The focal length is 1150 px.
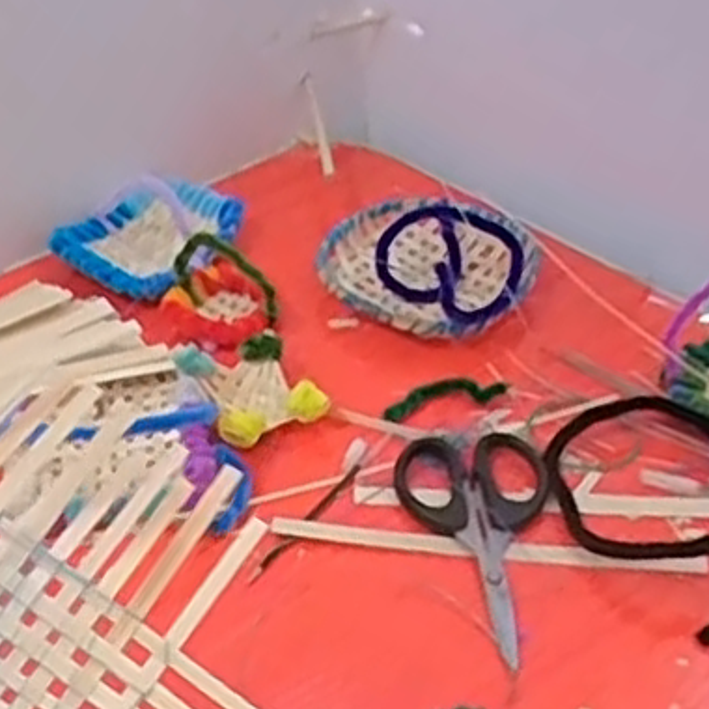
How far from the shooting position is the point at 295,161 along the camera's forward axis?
69.9 cm

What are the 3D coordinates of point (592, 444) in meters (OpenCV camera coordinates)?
(0.105, 0.040, 0.521)

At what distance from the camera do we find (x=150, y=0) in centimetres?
67.1

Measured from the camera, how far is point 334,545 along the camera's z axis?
1.535 ft

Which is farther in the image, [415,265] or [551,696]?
[415,265]

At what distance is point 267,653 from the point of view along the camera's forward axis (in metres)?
0.423

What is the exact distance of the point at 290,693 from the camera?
16.16 inches

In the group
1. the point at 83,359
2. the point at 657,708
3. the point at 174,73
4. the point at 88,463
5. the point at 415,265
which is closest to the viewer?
the point at 657,708

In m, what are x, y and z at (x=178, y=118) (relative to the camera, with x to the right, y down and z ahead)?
(-0.112, -0.149, 0.721)

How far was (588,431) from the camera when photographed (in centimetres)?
52.6

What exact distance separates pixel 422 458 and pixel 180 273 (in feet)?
0.557

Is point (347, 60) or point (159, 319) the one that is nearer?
point (159, 319)

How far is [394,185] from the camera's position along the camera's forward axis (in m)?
0.712

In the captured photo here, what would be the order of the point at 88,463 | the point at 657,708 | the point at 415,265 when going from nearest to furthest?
1. the point at 657,708
2. the point at 88,463
3. the point at 415,265

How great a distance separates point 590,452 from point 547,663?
12.0 centimetres

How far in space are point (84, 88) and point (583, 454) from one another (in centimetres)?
39.5

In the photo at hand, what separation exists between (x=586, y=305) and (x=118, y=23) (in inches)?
12.83

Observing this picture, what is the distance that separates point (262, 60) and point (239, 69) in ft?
0.049

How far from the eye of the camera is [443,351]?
573mm

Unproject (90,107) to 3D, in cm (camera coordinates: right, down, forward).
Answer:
(-16.8, -15.7, 72.0)

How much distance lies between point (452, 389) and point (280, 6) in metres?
0.285

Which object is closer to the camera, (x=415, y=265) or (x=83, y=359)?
(x=83, y=359)

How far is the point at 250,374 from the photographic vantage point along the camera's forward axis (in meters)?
0.541
